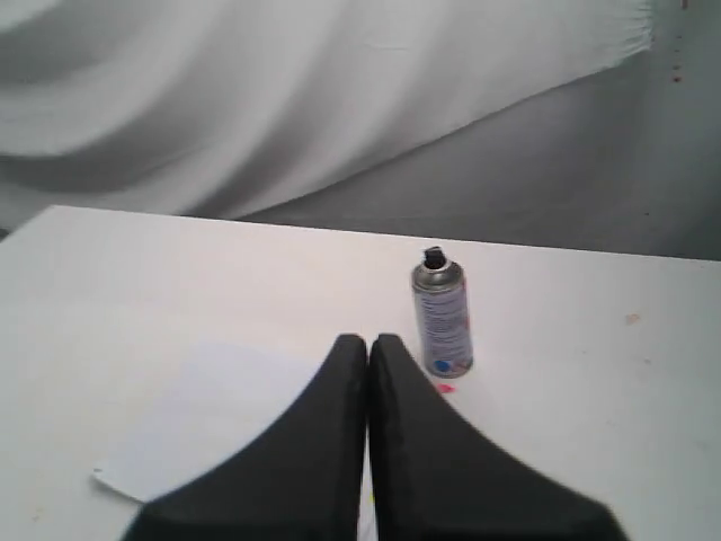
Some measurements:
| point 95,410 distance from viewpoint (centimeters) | 70 |
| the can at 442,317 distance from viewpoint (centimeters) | 60 |
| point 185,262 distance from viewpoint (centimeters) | 95 |
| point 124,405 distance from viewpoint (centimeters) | 70 |
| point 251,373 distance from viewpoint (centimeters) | 71 |
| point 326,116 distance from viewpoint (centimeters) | 110 |
